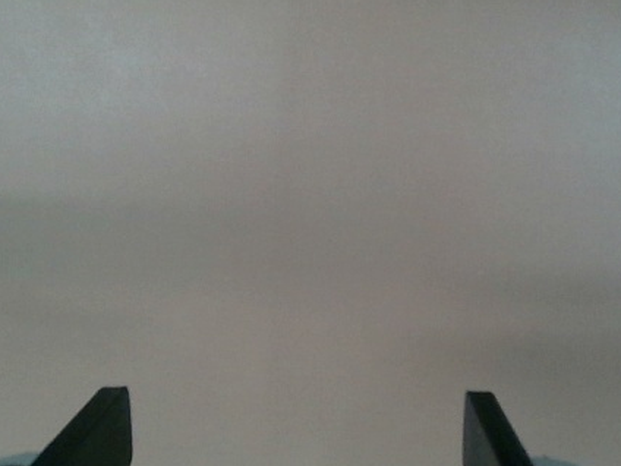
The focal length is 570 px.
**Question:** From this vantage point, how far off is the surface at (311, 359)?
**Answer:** 23.9 inches

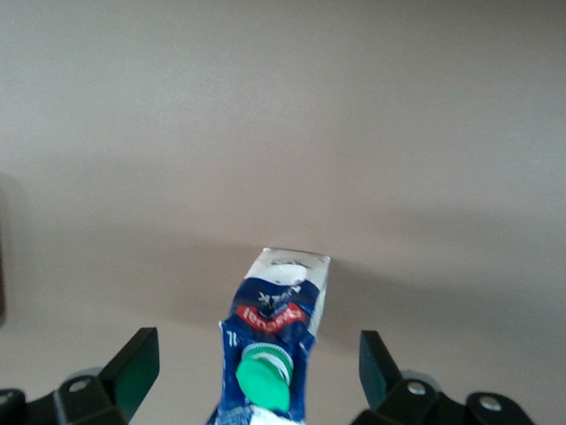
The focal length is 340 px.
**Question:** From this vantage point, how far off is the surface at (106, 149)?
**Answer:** 15.3 inches

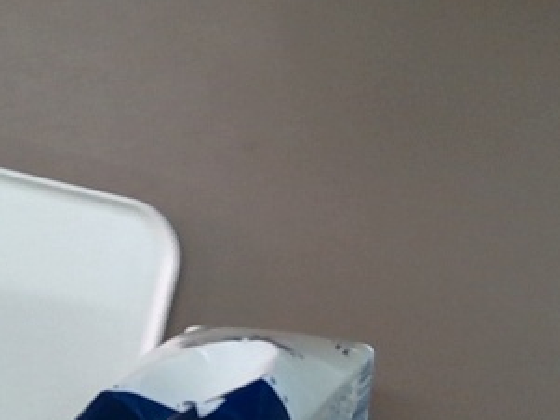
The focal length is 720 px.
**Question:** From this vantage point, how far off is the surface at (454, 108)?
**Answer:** 17.1 inches

